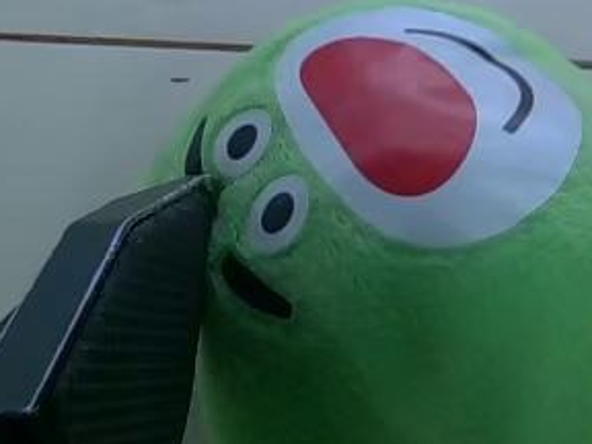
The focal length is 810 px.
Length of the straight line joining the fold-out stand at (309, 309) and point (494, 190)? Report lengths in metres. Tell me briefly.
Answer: I can't find the fold-out stand in this picture.
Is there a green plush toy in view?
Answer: Yes.
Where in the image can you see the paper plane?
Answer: The camera can't see the paper plane from here.
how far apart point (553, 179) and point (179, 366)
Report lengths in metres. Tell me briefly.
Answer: The Euclidean distance from point (553, 179) to point (179, 366) measures 0.047 m.
